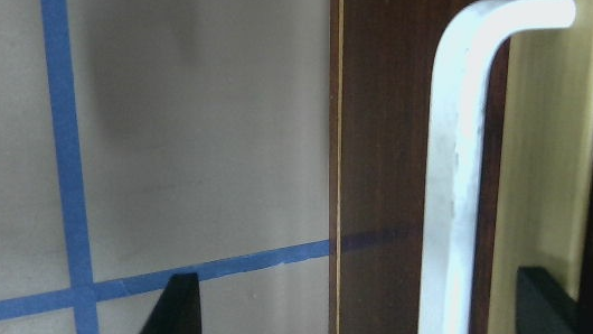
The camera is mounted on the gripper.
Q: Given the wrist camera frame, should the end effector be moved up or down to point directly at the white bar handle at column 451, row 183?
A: up
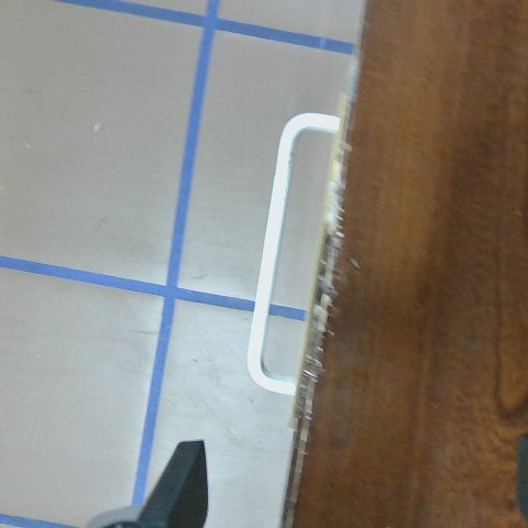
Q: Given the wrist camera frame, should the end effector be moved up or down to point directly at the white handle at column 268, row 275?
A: up
